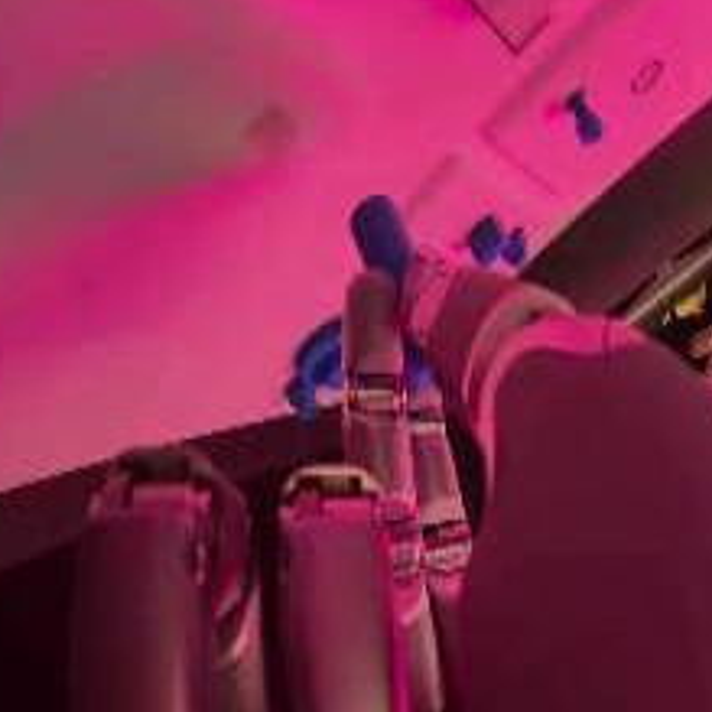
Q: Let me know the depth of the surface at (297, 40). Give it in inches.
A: 5.1 in
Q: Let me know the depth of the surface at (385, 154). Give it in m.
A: 0.185 m
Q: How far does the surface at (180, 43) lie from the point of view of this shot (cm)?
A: 11.3 cm
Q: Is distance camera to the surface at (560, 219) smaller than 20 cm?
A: No
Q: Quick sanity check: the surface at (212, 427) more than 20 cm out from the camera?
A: Yes
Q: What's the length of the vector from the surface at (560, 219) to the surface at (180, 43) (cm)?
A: 28.8 cm
